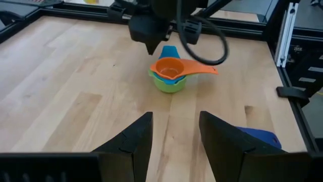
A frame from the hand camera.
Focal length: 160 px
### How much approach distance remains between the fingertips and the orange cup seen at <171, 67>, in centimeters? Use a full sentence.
Along the gripper's pointing direction, the orange cup seen at <171, 67> lies ahead of the fingertips by 22.4 centimeters.

